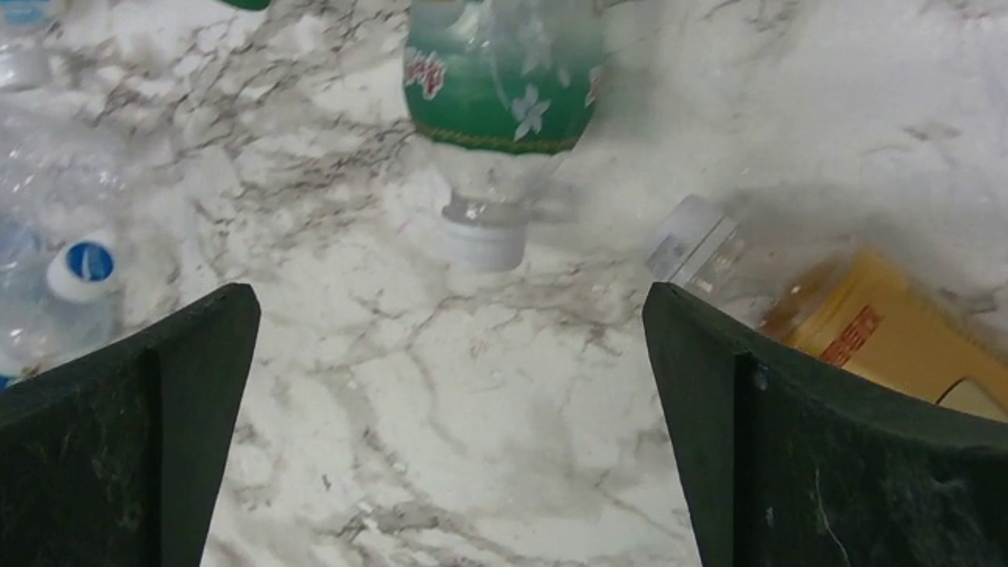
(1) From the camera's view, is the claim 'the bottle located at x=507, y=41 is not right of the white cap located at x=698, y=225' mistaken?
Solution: no
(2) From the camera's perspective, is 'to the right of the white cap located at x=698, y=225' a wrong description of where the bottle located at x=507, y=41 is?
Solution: yes
